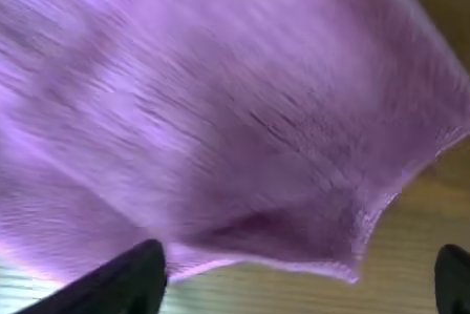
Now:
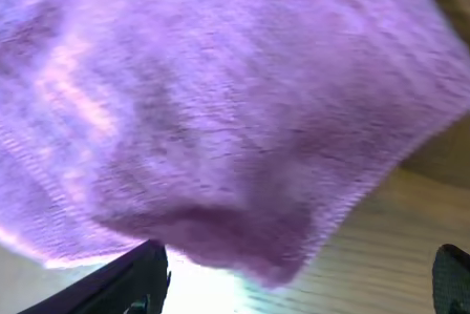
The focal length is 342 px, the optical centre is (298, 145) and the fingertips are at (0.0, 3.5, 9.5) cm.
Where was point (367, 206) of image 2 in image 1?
[391, 207]
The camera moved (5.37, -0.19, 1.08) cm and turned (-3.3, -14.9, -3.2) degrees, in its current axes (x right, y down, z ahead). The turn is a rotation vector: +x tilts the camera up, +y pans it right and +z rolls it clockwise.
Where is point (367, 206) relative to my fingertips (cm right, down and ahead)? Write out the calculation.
Same point in image 1: (391, 207)
Lens distortion: small
Without the rotation = (391, 207) rotated by (3.3, 14.9, 3.2) degrees = (491, 201)
Parallax in x = 491 - 367 = 124 px
Pixels from centre = 491 - 298 = 193 px
Depth = (focal length * move right - pixels from centre * move ahead) / parallax = (342 * 5.37 - 193 * 1.08) / 124 = (1836.54 - 208.44) / 124 = 1628.1 / 124 = 13.1 cm
Right of the camera = (x - centre x) * depth / focal length = (367 - 298) * 13.1 / 342 = 2.6 cm
Down from the camera = (y - centre y) * depth / focal length = (206 - 145) * 13.1 / 342 = 2.3 cm
From the fingertips = (right, down, depth) - fingertips = (2.6, 2.3, 13.1) - (0.0, 3.5, 9.5) = (2.6, -1.2, 3.6) cm
Between the fingers? no
